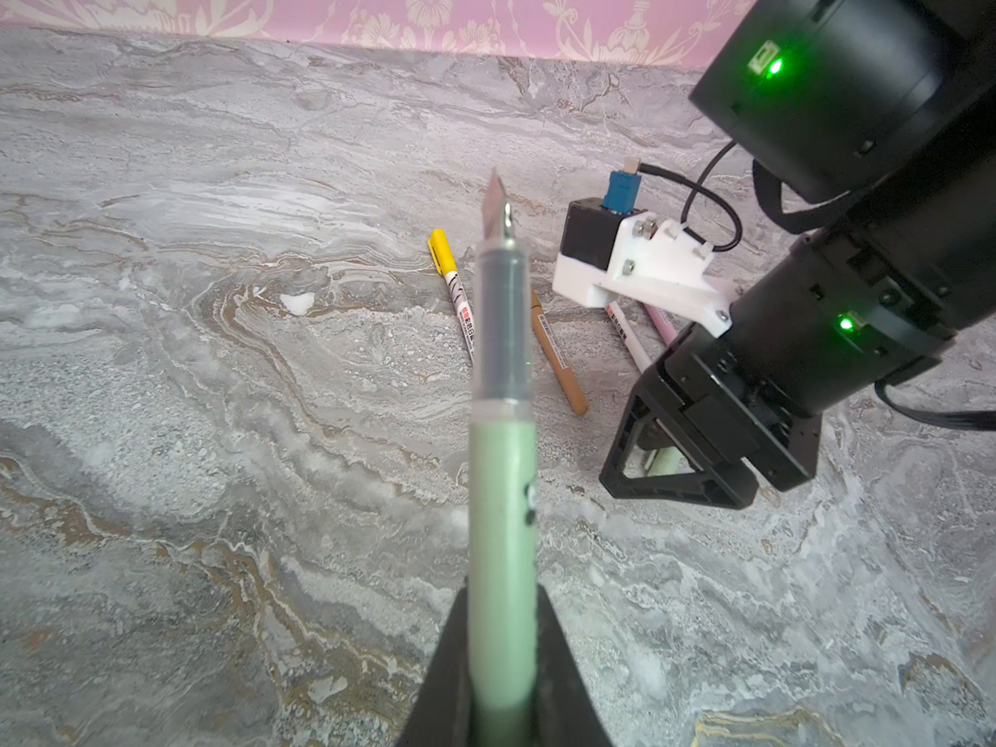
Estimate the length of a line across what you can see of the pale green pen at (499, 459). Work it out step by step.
Physical size ≈ 1.1 cm
Edge pixels: (469, 459), (536, 459)
Size in pixels = 536 − 469 = 67 px
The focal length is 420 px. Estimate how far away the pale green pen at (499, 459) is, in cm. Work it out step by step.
Depth = focal length × physical size / size in pixels = 420 × 1.1 / 67 = 6.9 cm
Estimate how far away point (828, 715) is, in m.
0.22
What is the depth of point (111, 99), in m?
0.34
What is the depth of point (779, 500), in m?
0.28
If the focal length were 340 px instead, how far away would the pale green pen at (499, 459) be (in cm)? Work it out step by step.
Depth = focal length × physical size / size in pixels = 340 × 1.1 / 67 = 5.6 cm
